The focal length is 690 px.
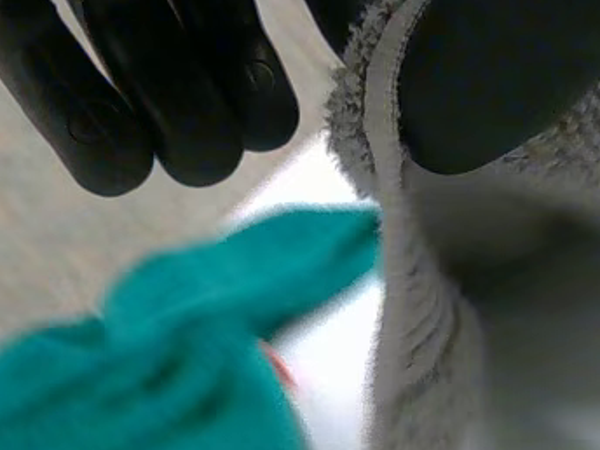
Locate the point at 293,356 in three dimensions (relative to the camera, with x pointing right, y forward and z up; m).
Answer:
(-0.003, 0.341, -0.065)

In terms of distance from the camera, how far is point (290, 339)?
355mm

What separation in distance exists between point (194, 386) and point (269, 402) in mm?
43

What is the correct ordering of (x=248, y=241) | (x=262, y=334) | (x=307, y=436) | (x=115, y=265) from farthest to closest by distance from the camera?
(x=115, y=265)
(x=248, y=241)
(x=262, y=334)
(x=307, y=436)

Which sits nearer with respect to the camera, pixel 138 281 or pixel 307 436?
pixel 307 436

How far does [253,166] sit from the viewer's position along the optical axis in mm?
651

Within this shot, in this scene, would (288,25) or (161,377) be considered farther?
(288,25)

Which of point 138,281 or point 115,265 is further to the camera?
point 115,265

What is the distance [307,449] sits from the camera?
286 millimetres

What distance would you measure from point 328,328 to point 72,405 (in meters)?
0.13

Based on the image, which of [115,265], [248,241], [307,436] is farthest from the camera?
[115,265]

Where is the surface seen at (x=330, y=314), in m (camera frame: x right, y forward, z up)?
(0.015, 0.352, -0.045)

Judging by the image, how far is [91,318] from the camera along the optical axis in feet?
1.47

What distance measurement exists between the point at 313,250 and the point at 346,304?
43 mm

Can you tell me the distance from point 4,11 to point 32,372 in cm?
25.2

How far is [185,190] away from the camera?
0.63 m

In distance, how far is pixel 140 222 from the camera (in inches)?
24.49

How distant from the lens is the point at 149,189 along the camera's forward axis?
2.032ft

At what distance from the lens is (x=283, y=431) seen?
0.913 ft

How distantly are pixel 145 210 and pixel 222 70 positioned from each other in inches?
19.94

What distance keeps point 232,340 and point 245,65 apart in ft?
0.75

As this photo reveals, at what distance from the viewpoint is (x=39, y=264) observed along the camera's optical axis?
0.60m

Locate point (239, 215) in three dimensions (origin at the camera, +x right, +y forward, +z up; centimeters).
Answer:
(-5.6, 63.4, 0.9)
